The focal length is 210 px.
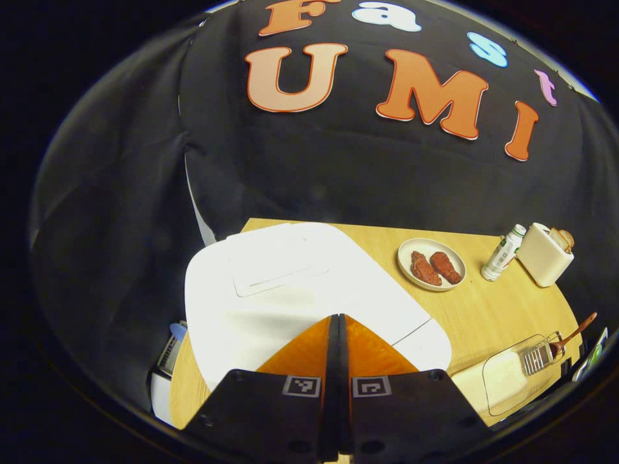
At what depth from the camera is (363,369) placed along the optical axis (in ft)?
0.251

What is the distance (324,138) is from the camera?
22.88 inches

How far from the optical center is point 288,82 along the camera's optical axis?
0.473 meters

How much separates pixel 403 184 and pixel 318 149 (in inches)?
12.46

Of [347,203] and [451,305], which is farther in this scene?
[347,203]

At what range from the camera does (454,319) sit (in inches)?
12.85

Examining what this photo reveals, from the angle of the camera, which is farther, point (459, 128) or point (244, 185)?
point (244, 185)

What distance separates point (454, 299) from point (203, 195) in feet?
3.229

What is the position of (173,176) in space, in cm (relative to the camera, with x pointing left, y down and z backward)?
(53.2, -23.8, -63.8)

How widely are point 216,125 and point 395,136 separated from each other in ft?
2.055

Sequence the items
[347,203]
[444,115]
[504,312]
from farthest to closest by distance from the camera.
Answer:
[347,203] > [444,115] > [504,312]

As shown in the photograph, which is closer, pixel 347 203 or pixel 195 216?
pixel 347 203

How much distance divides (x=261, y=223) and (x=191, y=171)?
0.415 meters

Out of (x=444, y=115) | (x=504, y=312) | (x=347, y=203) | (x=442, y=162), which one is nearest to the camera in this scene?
(x=504, y=312)

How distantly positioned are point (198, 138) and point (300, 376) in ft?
2.822

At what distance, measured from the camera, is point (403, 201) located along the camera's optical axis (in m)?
0.668

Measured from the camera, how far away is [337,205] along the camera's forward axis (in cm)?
73.5

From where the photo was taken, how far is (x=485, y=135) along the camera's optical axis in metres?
0.426

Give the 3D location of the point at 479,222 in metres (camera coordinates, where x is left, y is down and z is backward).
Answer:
(-0.699, -0.047, -0.641)

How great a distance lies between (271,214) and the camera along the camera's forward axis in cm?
82.6

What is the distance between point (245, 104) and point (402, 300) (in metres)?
0.749

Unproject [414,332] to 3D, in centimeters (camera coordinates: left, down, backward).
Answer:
(-9.0, 10.2, -14.5)

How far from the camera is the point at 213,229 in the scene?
0.928m
